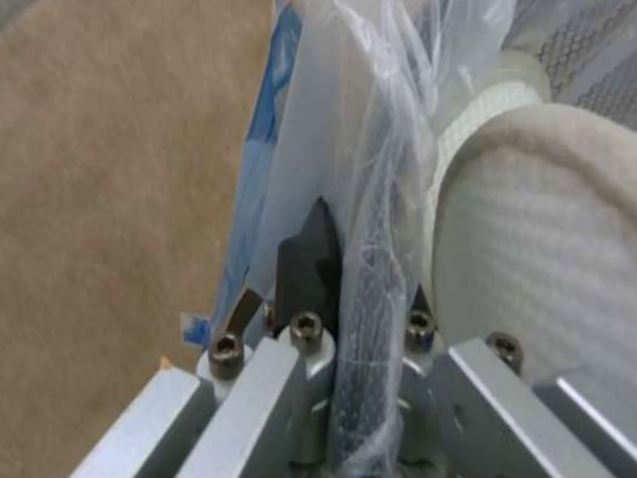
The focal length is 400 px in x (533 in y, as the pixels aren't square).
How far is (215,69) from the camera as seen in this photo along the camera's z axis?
0.626 metres

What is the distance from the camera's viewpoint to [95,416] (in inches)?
15.87

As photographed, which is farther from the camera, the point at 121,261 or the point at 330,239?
the point at 121,261

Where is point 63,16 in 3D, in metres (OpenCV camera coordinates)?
(-0.359, -0.235, 0.542)

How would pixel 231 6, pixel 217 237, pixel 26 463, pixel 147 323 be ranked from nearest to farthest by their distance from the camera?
1. pixel 26 463
2. pixel 147 323
3. pixel 217 237
4. pixel 231 6

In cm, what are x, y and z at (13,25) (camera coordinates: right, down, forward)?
(-40.4, -21.2, 50.5)

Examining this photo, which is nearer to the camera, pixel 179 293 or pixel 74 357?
pixel 74 357

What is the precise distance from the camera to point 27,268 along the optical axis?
419mm

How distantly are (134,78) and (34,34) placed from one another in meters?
0.130

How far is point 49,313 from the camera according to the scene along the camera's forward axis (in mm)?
415

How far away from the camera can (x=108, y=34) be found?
563mm

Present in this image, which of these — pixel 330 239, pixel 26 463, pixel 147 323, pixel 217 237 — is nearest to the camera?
pixel 330 239

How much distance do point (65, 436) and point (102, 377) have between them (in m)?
0.052

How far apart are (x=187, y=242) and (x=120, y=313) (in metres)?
0.104

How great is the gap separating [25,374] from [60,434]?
0.059m

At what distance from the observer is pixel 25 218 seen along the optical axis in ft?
1.426

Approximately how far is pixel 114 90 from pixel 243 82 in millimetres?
194

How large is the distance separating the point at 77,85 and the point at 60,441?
338mm

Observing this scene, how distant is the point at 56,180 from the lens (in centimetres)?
46.3

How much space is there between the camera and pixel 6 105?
467 mm

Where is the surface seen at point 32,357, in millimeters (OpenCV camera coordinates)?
(-293, 92, 395)

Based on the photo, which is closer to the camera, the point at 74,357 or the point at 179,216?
the point at 74,357

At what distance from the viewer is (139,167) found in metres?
0.516
